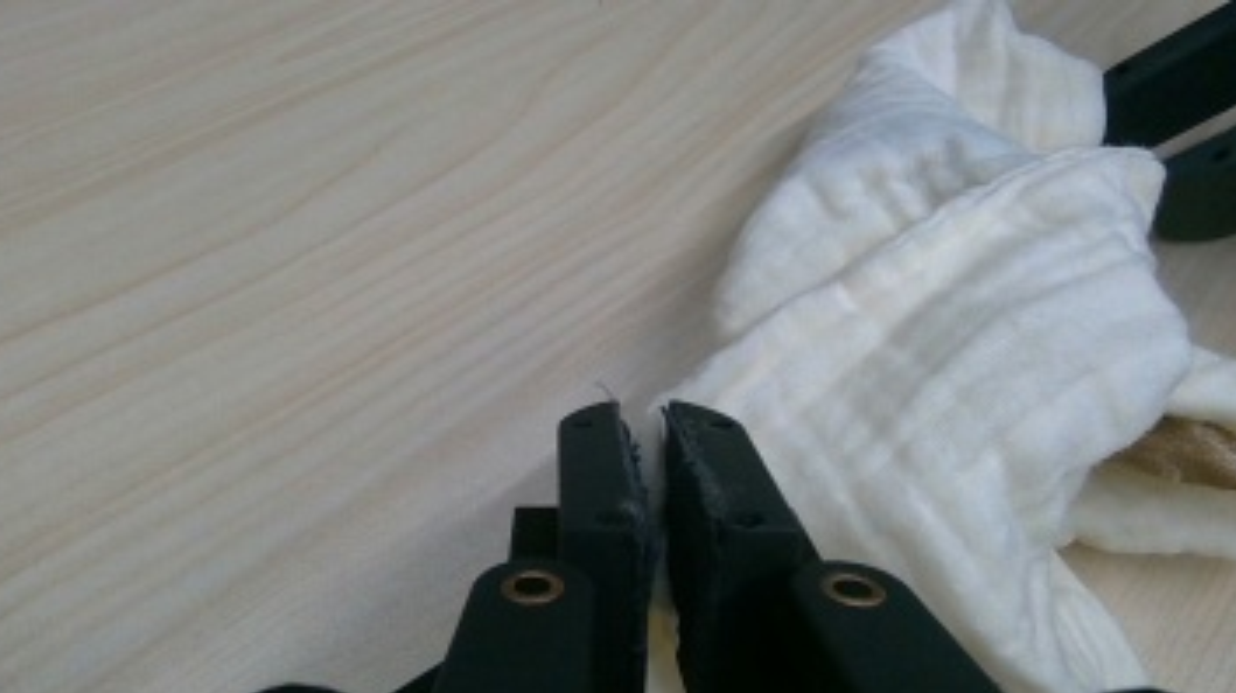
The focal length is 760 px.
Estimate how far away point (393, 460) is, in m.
0.156
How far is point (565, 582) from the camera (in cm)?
7.5
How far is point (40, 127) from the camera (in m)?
0.200
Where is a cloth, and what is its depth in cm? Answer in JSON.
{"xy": [957, 358], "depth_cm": 10.7}
